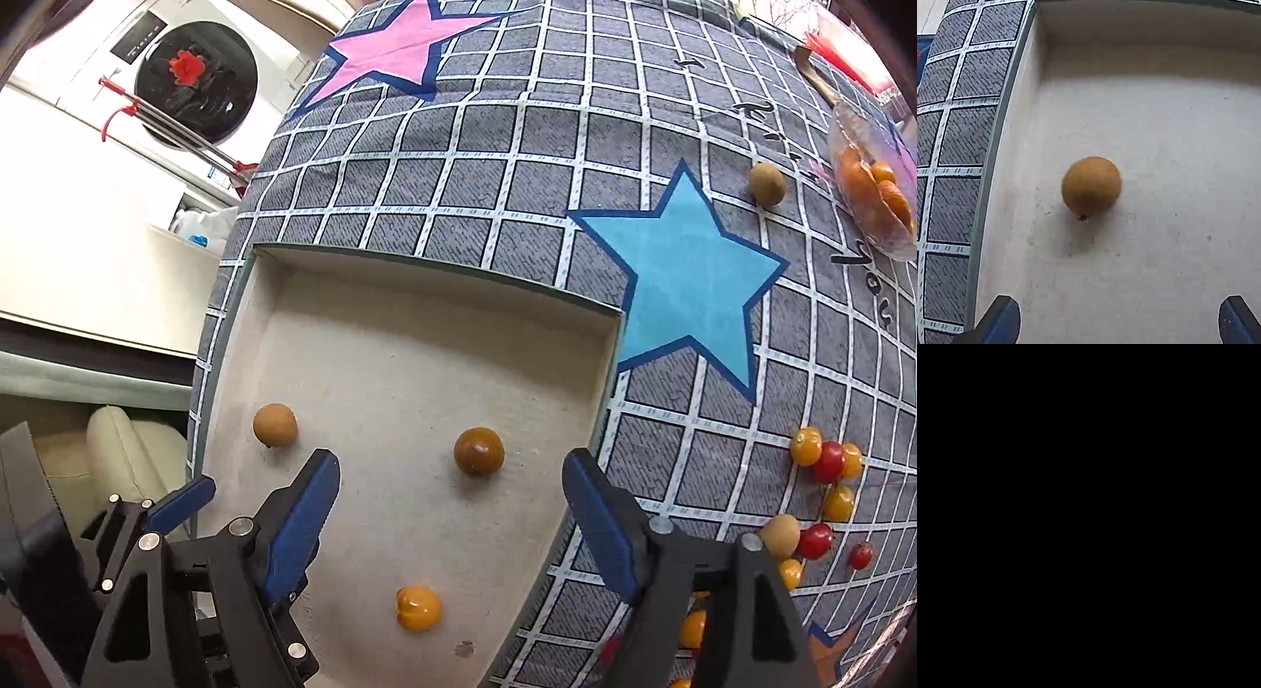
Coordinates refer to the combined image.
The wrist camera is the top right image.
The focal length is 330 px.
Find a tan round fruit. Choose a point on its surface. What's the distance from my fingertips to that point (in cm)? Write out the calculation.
Where the fingertips would meet: pixel (1118, 298), depth ~ 13.1 cm
Tan round fruit: pixel (1090, 186), depth ~ 13.7 cm
Ahead = object depth - fingertip depth = 13.7 - 13.1 = 0.6 cm
Right of the fingertips ~ -1.1 cm
Down from the fingertips ~ -4.6 cm
Straight-line distance = sqrt(ahead**2 + right**2 + down**2) = sqrt(0.6**2 + (-1.1)**2 + (-4.6)**2) = 4.8 cm
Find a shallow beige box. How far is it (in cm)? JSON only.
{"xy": [1030, 73], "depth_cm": 15.5}
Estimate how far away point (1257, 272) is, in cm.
14.2
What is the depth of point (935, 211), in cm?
16.1
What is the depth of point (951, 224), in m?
0.16
